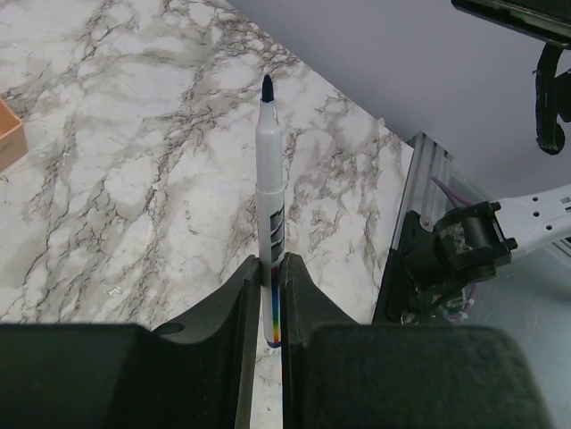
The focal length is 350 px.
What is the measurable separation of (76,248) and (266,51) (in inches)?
17.03

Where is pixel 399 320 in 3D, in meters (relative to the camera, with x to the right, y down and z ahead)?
(0.146, 0.134, 0.461)

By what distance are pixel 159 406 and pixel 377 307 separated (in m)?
0.448

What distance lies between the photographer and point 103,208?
34.8 centimetres

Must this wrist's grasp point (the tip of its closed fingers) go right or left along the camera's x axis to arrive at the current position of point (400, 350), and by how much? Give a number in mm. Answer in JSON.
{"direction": "right", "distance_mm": 18}

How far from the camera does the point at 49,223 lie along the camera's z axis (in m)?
0.319

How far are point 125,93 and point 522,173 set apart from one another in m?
0.702

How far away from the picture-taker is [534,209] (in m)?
0.380

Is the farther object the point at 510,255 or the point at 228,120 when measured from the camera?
the point at 228,120

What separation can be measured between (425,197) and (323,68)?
0.994ft

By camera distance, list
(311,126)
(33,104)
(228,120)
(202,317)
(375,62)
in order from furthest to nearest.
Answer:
(375,62) > (311,126) > (228,120) > (33,104) > (202,317)

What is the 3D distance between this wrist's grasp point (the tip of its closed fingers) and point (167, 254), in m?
0.241

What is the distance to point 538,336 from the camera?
1.961 ft

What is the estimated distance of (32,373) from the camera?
31 millimetres

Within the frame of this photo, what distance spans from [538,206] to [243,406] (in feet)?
1.355

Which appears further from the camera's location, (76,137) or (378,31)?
(378,31)

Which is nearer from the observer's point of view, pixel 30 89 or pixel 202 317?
pixel 202 317

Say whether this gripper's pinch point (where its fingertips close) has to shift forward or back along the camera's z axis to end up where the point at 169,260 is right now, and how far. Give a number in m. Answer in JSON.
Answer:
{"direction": "forward", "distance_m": 0.208}

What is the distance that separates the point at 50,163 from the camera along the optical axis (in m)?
0.342

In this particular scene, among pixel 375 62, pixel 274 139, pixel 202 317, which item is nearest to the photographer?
pixel 202 317

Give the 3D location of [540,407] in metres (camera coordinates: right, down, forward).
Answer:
(0.022, 0.016, 0.030)

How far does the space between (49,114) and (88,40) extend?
4.94 inches

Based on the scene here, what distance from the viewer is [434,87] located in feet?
2.013

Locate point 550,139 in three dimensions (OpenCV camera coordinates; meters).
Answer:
(0.135, -0.041, 0.178)

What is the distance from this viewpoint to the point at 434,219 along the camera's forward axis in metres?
0.595

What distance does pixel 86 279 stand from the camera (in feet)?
1.031

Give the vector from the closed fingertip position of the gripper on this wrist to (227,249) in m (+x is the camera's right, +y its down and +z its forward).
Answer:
(-0.062, 0.016, 0.244)
